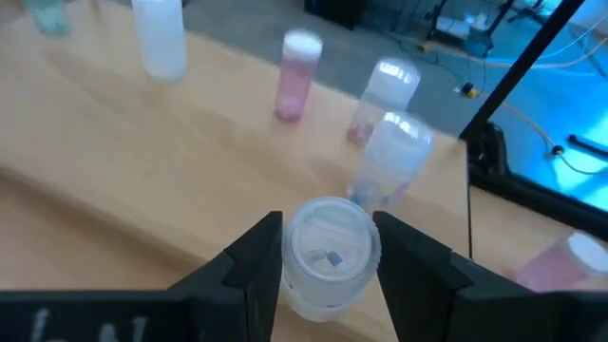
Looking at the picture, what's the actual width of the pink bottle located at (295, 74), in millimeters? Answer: Somewhere near 24 mm.
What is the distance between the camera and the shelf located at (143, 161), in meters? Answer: Close to 0.194 m.
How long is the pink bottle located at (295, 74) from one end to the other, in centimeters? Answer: close to 6.8 cm
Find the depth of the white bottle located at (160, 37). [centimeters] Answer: 22.8 cm.
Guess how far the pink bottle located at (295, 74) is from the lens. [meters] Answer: Approximately 0.228 m.
